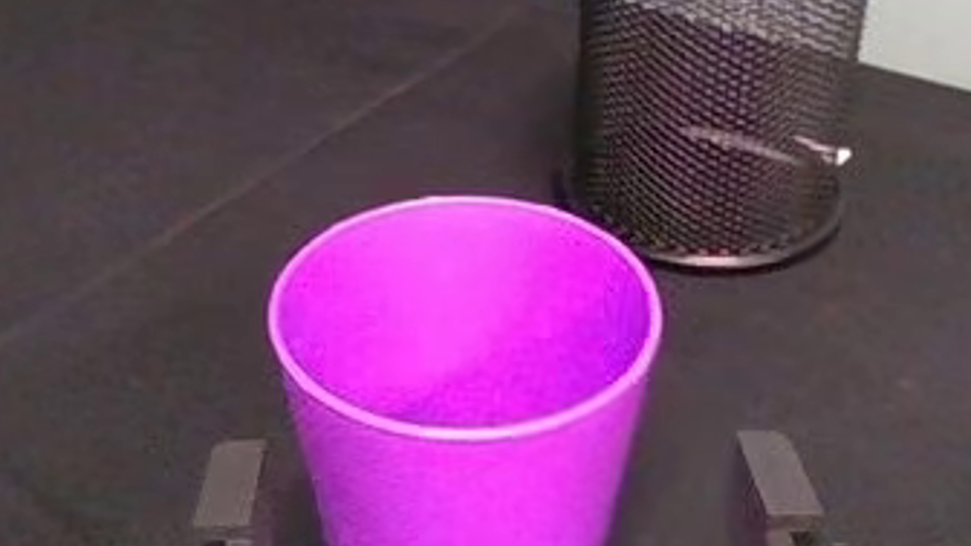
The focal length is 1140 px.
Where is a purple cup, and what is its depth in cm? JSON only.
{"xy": [466, 339], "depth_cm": 22.9}
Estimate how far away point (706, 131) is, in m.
0.313
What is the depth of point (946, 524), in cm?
24.8
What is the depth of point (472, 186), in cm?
37.6
